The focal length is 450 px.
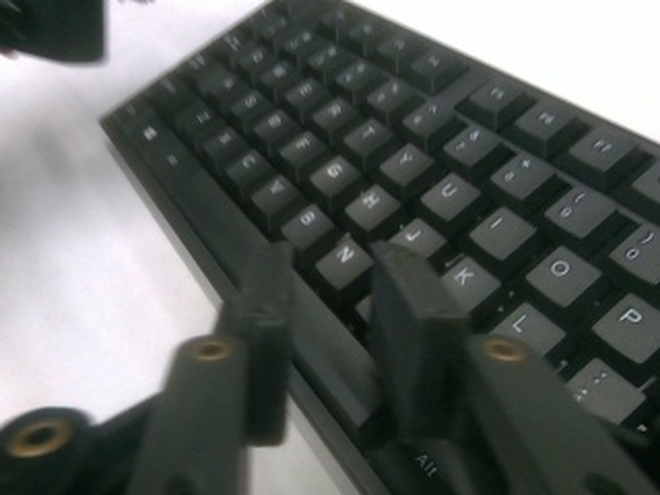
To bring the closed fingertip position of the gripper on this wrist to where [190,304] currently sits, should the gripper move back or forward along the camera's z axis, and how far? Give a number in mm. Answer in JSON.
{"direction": "forward", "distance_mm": 47}

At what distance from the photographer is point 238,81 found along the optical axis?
0.632 ft

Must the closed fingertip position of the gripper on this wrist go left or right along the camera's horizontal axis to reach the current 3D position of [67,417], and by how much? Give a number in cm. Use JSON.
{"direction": "left", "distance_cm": 3.3}

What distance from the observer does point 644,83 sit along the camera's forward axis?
178 mm

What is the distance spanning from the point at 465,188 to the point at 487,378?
3.39 inches

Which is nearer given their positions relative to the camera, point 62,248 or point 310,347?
point 310,347

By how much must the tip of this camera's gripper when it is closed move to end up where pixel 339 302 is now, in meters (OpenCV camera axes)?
(0.003, 0.009, 0.018)

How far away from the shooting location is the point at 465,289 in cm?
12.2

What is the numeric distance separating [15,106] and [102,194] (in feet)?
0.39

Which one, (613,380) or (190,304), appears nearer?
(613,380)

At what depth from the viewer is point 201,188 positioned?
165mm

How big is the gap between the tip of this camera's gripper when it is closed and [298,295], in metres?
0.02

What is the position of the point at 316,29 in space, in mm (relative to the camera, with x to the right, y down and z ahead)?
(-6, -100, 205)

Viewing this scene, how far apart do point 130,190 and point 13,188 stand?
7.2 centimetres

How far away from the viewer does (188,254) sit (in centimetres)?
17.2

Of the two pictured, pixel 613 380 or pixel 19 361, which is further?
pixel 19 361

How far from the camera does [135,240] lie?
18.1 centimetres

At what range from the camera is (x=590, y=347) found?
0.370 feet

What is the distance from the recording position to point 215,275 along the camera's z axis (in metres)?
0.15

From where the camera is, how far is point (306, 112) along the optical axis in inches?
6.86

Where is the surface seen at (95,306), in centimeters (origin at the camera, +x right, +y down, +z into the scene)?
(-9.1, 2.3, 16.7)

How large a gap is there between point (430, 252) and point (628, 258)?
4.8 centimetres

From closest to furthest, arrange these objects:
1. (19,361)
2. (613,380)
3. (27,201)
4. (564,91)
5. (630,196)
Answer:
(613,380) → (630,196) → (19,361) → (564,91) → (27,201)

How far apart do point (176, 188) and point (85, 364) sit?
7.2 cm

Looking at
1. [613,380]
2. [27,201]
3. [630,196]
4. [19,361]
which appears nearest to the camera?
[613,380]

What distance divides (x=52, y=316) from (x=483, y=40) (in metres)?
0.22

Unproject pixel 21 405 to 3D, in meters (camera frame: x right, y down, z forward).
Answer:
(-0.110, 0.056, 0.150)
